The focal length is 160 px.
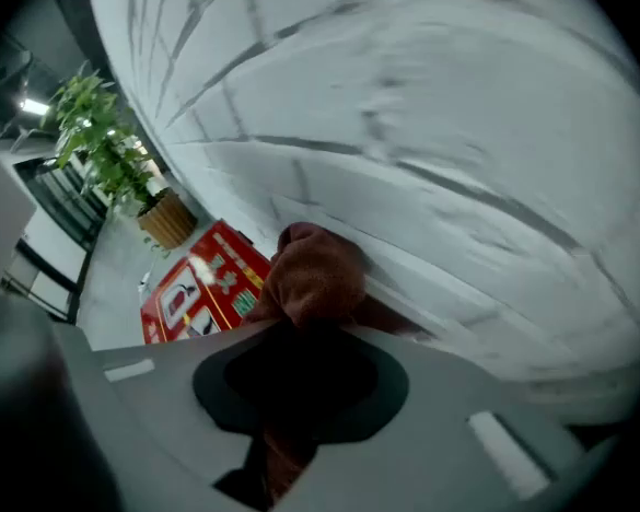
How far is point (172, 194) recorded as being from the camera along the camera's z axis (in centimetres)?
91.7

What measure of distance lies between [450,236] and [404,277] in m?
0.060

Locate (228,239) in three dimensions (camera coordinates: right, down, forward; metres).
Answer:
(-0.108, -0.019, 0.177)

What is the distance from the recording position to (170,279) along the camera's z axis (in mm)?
171

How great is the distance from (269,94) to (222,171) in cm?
21.4

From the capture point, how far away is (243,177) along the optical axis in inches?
7.71

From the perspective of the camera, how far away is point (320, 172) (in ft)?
0.341

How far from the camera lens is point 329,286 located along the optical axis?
102 mm

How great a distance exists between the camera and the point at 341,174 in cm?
9.4

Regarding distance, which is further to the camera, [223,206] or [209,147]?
[223,206]

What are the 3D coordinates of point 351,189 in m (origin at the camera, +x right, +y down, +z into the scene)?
(0.020, -0.041, 0.098)

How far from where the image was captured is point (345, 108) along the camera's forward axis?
2.40 inches

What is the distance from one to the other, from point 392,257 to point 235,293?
0.136 metres

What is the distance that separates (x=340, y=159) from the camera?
86 mm

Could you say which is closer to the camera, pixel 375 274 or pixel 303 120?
pixel 303 120

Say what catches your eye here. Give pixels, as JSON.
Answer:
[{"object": "bunched brown-red cloth", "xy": [314, 274]}]

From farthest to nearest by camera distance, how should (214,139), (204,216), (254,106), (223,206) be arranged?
1. (204,216)
2. (223,206)
3. (214,139)
4. (254,106)

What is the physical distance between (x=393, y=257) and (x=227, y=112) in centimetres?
19.7
